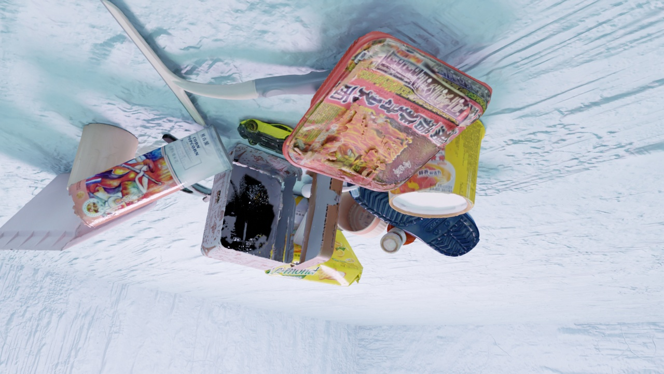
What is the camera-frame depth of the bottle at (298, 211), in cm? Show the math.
Edge pixels: (257, 216), (298, 226)
Actual size across the line of sight ≈ 8.3 cm
Size in pixels = √((298 − 257)² + (226 − 216)²) = 42 px
Focal length ≈ 480 px
Distance from the camera = focal length × actual size / size in pixels = 480 × 8.3 / 42 = 94.9 cm
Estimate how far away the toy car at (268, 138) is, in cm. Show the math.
Edge pixels: (239, 124), (285, 139)
Actual size across the line of sight ≈ 7.0 cm
Size in pixels = √((285 − 239)² + (139 − 124)²) = 48 px
Distance from the camera = focal length × actual size / size in pixels = 480 × 7.0 / 48 = 70.0 cm
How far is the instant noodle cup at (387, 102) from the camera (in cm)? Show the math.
Edge pixels: (428, 54), (349, 182)
Actual size across the line of sight ≈ 16.3 cm
Size in pixels = √((428 − 349)² + (182 − 54)²) = 150 px
Distance from the camera = focal length × actual size / size in pixels = 480 × 16.3 / 150 = 52.2 cm
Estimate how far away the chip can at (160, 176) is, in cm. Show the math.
Edge pixels: (73, 209), (223, 145)
Actual size across the line of sight ≈ 23.3 cm
Size in pixels = √((223 − 73)² + (209 − 145)²) = 163 px
Distance from the camera = focal length × actual size / size in pixels = 480 × 23.3 / 163 = 68.6 cm
